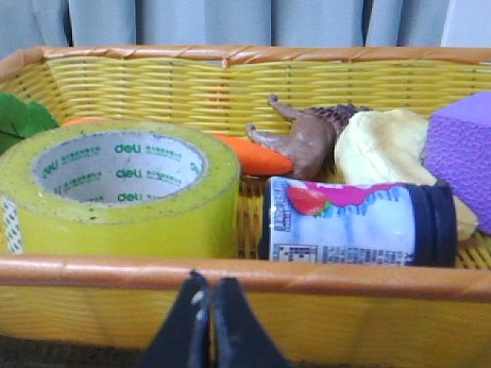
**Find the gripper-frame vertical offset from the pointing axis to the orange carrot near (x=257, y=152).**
Down by 1.1 inches

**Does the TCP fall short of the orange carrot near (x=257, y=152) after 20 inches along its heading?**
No

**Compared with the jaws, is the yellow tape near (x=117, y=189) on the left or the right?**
Left

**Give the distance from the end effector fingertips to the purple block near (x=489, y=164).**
~8.2 inches

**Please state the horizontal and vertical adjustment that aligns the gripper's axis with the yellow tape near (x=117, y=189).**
Left by 1.9 inches, down by 1.5 inches

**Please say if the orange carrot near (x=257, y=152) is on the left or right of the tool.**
Right

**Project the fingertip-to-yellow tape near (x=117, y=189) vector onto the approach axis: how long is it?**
~6.7 inches

